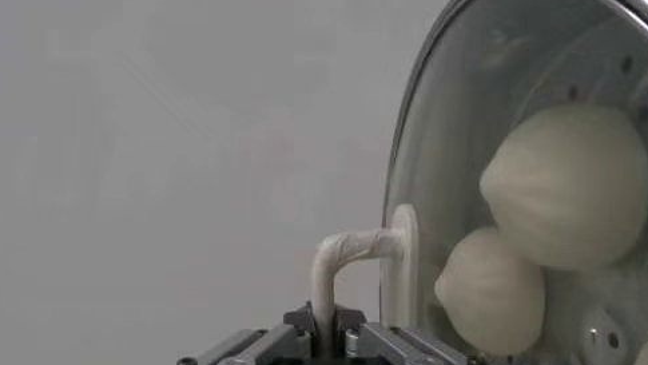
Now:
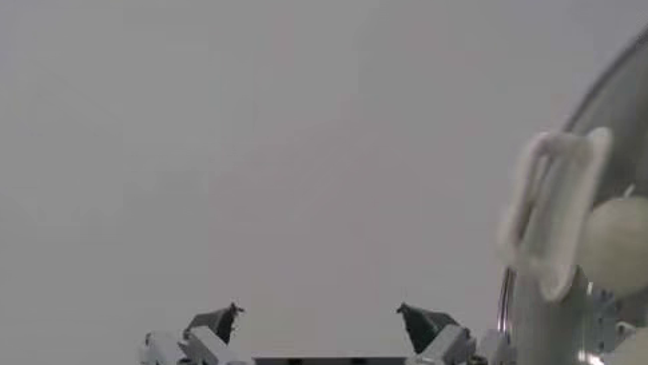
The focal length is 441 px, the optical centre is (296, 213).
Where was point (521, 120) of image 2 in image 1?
[354, 121]
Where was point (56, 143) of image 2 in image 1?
out of view
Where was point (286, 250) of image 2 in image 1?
out of view
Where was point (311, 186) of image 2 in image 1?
[154, 290]
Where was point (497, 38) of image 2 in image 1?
[289, 39]
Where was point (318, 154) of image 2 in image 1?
[145, 251]
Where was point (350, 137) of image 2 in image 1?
[173, 217]
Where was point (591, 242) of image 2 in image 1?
[451, 310]
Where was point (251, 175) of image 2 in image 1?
[80, 308]
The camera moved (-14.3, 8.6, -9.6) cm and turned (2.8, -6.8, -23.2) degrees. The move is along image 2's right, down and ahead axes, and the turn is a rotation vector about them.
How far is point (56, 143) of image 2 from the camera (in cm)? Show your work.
Match in image 1: out of view, so can't triangulate
Depth by eye ~ 59.4 cm
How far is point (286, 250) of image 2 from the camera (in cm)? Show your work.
Match in image 1: out of view, so can't triangulate
Depth by eye ~ 59.0 cm
